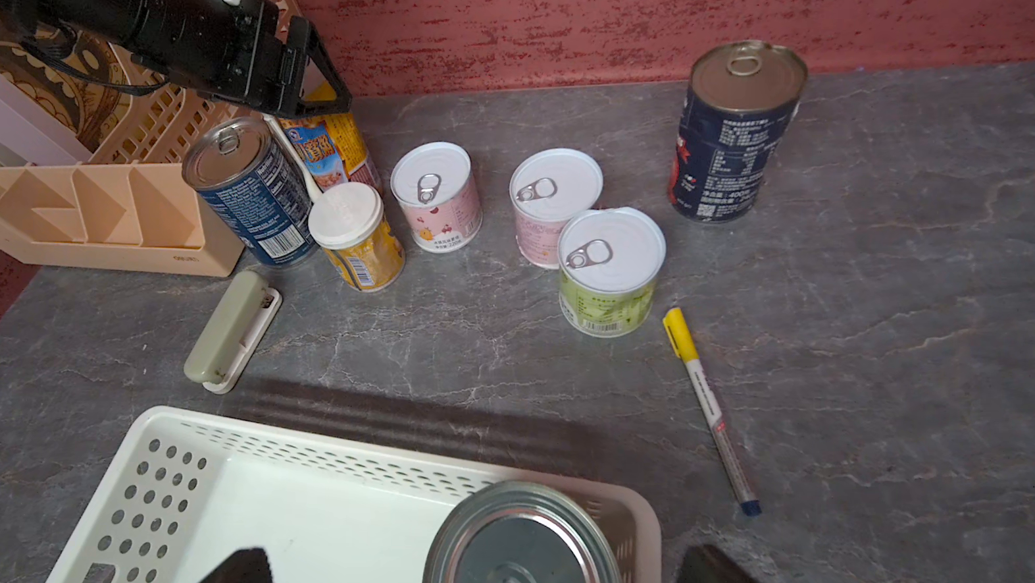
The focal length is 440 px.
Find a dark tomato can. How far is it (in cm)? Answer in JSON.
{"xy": [240, 169], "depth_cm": 38.2}
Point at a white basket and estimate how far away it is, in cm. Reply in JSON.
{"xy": [341, 506], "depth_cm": 33.2}
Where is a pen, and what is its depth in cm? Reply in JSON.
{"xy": [674, 323], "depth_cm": 34.0}
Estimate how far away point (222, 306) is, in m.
0.406
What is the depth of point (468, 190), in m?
0.396
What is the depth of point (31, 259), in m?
0.539
